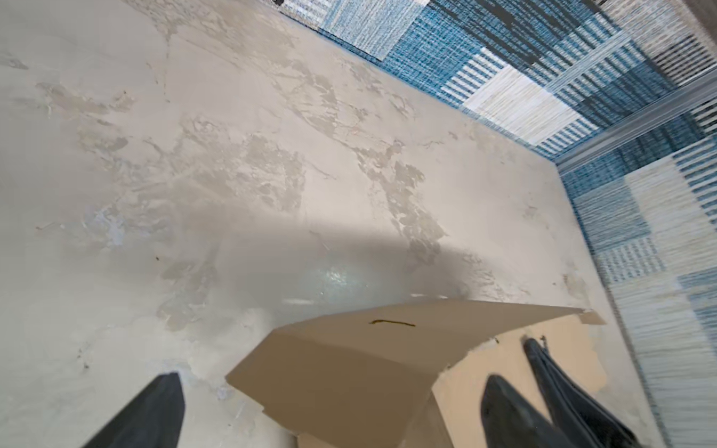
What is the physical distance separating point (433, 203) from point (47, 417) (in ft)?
1.487

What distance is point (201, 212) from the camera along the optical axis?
1.049 feet

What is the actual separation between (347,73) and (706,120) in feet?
2.306

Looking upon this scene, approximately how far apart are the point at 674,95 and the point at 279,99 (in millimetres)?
794

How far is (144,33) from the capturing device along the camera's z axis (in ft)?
1.151

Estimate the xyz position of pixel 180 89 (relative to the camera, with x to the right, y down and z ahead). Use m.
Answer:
(-0.188, -0.133, 0.352)

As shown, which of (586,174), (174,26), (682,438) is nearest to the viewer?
(174,26)

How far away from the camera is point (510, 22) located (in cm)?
57.7

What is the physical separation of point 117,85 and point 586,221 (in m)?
0.937

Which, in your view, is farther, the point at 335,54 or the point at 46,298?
the point at 335,54

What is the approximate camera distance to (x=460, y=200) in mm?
573

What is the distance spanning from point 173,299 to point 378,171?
0.294 metres

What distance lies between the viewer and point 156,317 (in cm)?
26.9

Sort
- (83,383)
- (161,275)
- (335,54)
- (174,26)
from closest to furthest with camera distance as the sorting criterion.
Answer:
1. (83,383)
2. (161,275)
3. (174,26)
4. (335,54)

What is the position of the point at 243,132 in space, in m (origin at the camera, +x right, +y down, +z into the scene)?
(-0.128, -0.095, 0.379)

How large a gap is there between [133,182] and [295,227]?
0.154 meters

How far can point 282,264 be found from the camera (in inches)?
13.70

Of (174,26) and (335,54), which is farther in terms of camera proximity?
(335,54)

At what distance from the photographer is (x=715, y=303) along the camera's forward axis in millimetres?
677

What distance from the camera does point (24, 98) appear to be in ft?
0.872

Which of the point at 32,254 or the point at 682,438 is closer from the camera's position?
the point at 32,254

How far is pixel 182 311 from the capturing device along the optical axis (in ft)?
0.923

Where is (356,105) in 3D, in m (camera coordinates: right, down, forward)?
(-0.006, -0.165, 0.512)
